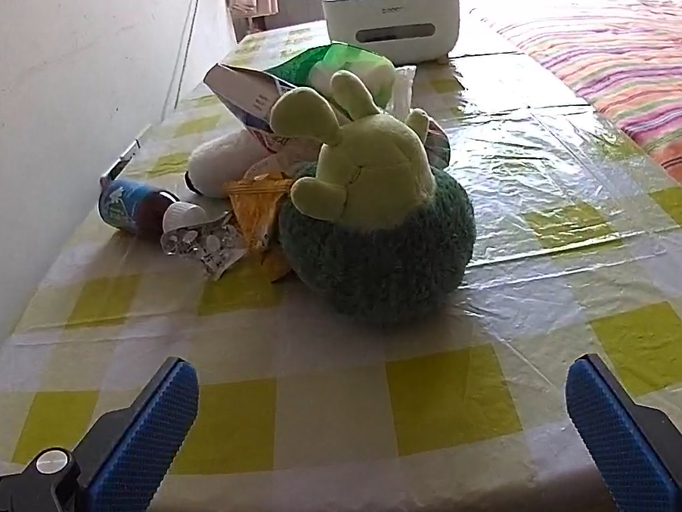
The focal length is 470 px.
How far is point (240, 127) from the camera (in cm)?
54.2
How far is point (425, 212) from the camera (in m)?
0.227
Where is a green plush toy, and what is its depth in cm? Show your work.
Location: (376, 230)
Edge pixels: (308, 88), (421, 314)
Size in pixels = √((421 - 308)² + (314 - 88)²) = 253 px
True size ≈ 12.5 cm
Distance from the camera = focal length · true size / size in pixels = 470 · 12.5 / 253 = 23.2 cm
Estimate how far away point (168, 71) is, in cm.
108.0
